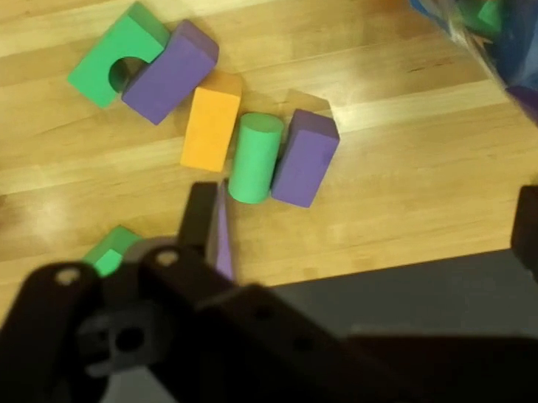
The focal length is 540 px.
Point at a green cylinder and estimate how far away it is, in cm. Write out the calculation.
Pixel: (254, 158)
Edge pixels: (247, 203), (264, 112)
Span in pixels = √((264 - 247)² + (203 - 112)²) = 93 px
Real span ≈ 8.1 cm
Distance = focal length × real span / span in pixels = 540 × 8.1 / 93 = 47.0 cm
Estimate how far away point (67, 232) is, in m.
0.537
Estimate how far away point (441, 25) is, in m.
0.366
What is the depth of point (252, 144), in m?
0.450
